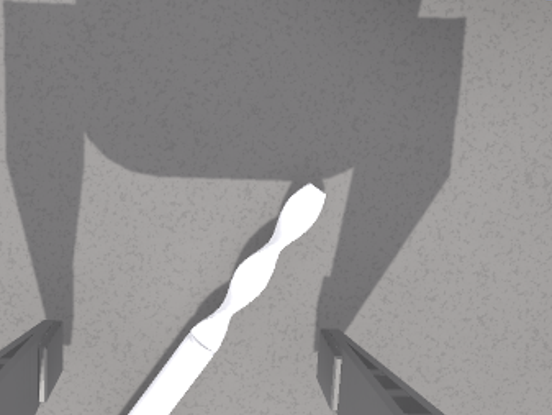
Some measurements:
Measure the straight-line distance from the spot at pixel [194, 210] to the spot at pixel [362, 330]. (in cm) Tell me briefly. Approximately 5.9 cm.
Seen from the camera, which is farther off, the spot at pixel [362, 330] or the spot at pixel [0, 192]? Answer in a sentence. The spot at pixel [362, 330], it's more distant.
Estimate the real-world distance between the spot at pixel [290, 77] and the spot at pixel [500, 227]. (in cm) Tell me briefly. About 7.1 cm apart.
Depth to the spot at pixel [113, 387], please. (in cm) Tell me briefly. Approximately 13.7 cm.
